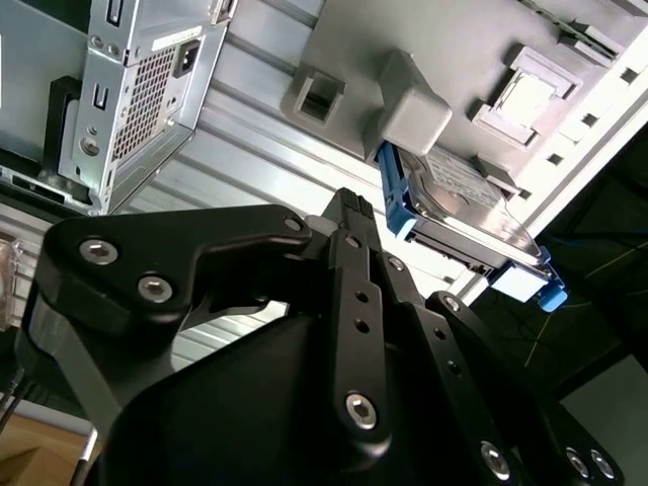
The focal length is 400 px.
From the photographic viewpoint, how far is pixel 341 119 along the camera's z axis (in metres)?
0.345

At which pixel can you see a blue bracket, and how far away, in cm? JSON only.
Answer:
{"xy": [399, 197], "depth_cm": 22.9}

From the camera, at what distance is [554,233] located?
1.249 m

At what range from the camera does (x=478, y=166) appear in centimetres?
33.9

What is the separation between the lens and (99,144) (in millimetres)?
190

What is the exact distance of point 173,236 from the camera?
0.087 meters

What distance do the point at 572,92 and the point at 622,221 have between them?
1198 millimetres

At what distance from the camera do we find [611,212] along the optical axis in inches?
48.38

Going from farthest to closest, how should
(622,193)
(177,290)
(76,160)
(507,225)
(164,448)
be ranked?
(622,193), (507,225), (76,160), (177,290), (164,448)

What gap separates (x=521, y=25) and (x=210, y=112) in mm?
259

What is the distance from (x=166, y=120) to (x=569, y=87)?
0.315 m

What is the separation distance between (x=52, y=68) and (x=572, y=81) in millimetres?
342

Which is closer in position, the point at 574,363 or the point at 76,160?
the point at 76,160

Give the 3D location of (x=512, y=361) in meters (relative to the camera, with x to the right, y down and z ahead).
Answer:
(0.050, 0.032, 0.105)

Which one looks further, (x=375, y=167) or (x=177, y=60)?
(x=375, y=167)

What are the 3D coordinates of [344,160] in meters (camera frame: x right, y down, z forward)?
(0.020, -0.075, 0.371)

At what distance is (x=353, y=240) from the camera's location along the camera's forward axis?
0.130 metres

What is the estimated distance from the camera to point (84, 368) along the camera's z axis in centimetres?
6.8
